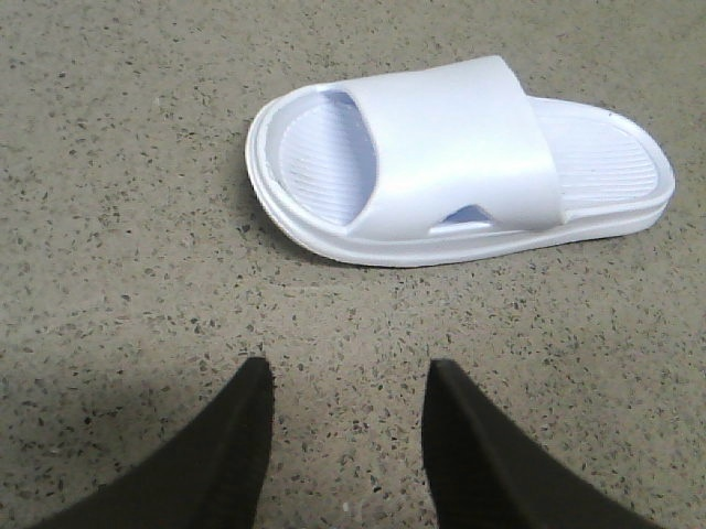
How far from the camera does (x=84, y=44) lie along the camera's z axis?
0.26m

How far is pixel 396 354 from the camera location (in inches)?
9.03

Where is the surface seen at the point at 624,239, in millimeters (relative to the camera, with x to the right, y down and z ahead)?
(154, -2, 311)

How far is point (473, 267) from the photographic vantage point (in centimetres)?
26.6

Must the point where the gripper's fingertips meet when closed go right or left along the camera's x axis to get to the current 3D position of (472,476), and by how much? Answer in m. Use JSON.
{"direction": "right", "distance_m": 0.018}

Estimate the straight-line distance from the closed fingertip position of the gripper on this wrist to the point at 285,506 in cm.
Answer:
9.4

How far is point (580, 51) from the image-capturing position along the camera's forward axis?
39.6 centimetres

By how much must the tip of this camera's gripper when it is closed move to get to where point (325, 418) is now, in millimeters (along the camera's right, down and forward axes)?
(-10, 33, 90)

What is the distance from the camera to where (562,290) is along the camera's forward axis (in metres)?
0.28

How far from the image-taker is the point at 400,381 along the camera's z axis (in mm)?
224

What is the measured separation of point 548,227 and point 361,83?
0.11 metres

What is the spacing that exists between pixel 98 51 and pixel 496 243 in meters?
0.21

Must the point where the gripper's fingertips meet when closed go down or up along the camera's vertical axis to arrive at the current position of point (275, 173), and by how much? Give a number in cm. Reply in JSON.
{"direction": "up", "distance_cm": 6.1}

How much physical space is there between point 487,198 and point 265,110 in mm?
104

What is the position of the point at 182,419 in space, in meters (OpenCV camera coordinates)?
(-0.059, 0.061, 0.190)

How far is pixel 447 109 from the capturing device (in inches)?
9.40

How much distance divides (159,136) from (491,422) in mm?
206

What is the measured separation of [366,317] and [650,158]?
0.19 m

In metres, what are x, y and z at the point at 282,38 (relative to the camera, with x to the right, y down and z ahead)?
(-0.039, -0.114, 0.303)

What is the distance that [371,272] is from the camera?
24.5 cm

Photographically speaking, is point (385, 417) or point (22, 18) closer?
point (385, 417)

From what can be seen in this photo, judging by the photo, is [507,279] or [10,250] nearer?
[10,250]

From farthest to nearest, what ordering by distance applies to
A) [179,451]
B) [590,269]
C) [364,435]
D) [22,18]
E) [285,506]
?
[590,269] → [22,18] → [364,435] → [285,506] → [179,451]

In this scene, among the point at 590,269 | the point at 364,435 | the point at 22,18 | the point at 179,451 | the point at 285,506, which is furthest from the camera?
the point at 590,269

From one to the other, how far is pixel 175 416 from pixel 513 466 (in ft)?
0.47

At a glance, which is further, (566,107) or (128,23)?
(566,107)

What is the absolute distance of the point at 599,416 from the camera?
0.811 feet
